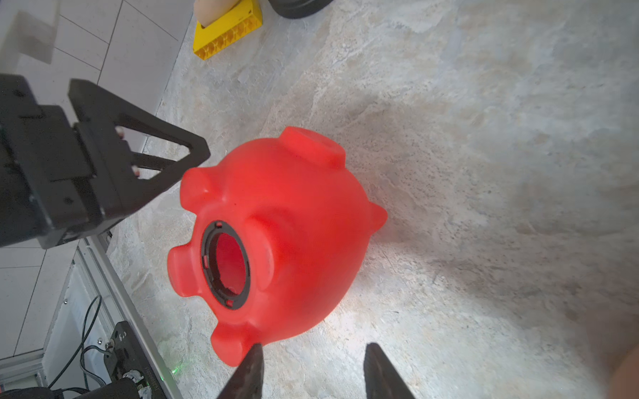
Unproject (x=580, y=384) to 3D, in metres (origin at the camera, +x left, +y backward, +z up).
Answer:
(-0.137, -0.122, -0.090)

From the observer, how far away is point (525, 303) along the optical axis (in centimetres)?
13.8

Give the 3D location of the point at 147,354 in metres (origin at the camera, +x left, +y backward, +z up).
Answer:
(0.231, -0.301, -0.194)

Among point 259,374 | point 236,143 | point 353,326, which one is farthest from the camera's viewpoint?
point 236,143

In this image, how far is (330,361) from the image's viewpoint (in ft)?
0.610

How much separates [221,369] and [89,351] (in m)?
0.315

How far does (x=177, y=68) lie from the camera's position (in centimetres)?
35.1

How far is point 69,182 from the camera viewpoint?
114mm

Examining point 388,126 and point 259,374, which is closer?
point 259,374

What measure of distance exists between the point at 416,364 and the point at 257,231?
0.143 m

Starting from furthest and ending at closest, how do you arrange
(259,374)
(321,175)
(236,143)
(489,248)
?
(236,143) → (489,248) → (321,175) → (259,374)

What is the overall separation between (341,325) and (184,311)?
0.209 meters

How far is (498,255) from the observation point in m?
0.148

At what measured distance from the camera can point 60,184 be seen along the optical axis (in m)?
0.112

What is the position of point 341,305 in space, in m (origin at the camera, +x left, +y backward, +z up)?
(-0.018, -0.188, -0.080)

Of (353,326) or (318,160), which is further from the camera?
(353,326)

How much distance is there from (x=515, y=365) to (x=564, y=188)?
0.098 metres

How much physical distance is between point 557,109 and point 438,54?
0.080 m

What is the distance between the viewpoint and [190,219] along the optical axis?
0.973 ft

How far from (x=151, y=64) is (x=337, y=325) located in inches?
19.24

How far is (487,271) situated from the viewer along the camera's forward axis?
0.148m

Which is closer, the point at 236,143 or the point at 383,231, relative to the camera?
the point at 383,231

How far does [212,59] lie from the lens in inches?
12.28
